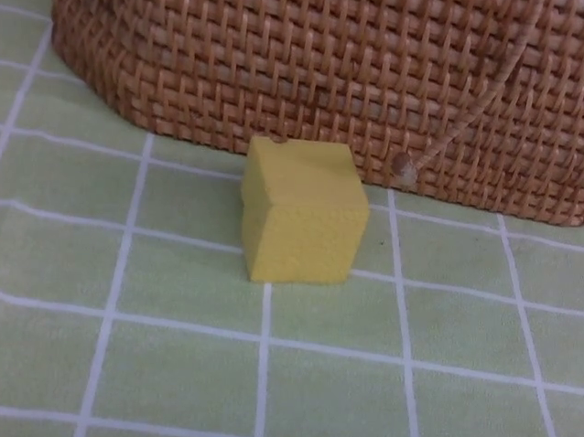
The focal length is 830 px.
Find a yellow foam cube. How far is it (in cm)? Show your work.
Position in the image: (303, 211)
Edges: (303, 282), (306, 141)
Apparent size = sqrt((306 - 303)^2 + (282 - 141)^2) = 141 px
True size ≈ 4.7 cm
Distance from the camera = focal length * true size / apparent size = 830 * 4.7 / 141 = 27.7 cm
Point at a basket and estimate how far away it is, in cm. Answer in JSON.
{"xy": [413, 75], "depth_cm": 28.9}
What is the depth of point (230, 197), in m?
0.30
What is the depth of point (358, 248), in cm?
30.4
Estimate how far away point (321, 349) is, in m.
0.26
